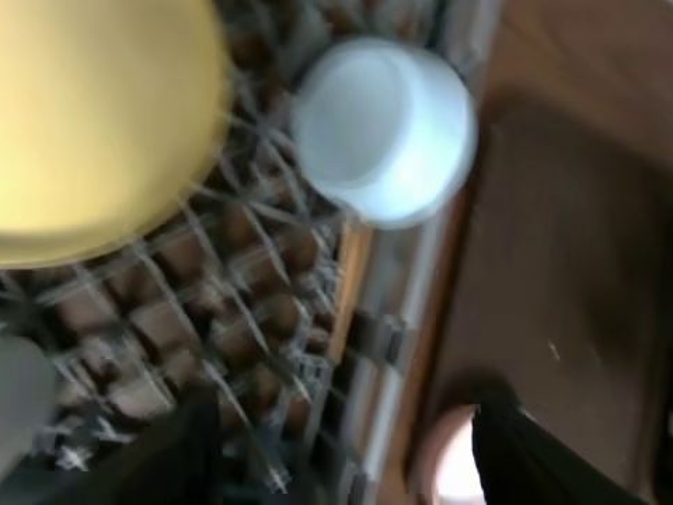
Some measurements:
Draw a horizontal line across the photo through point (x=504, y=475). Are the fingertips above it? yes
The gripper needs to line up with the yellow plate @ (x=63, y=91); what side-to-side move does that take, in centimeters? 13.7 to the left
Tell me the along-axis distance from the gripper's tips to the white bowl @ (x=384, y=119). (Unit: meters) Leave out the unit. 0.199
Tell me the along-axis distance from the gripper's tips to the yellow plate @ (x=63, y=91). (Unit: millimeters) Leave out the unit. 157
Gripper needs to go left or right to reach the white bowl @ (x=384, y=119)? right
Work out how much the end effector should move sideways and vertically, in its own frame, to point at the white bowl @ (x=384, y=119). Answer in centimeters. 2.1 to the right, 2.5 up
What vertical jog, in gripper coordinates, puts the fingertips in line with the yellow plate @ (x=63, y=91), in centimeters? 4.6 up
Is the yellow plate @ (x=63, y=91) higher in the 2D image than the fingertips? yes
